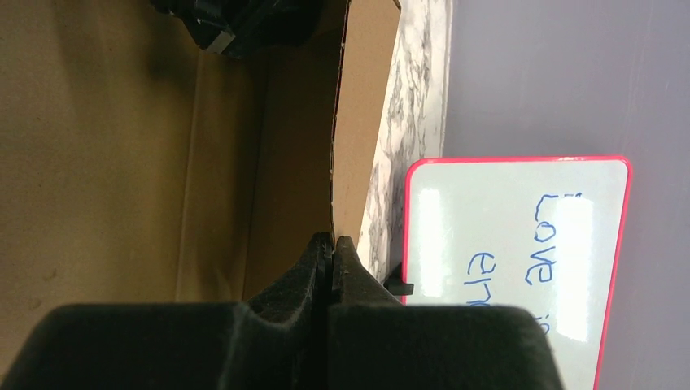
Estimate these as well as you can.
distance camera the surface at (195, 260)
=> The surface at (195, 260) appears at a camera distance of 189 millimetres.
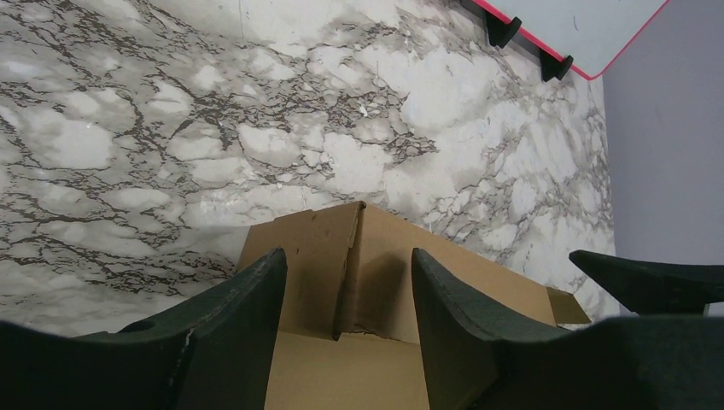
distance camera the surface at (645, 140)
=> The surface at (645, 140) appears at a camera distance of 690 millimetres.
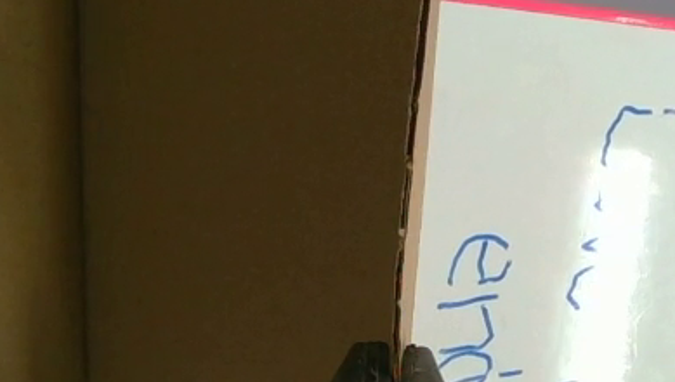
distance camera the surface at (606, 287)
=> The surface at (606, 287) appears at a camera distance of 423 millimetres.
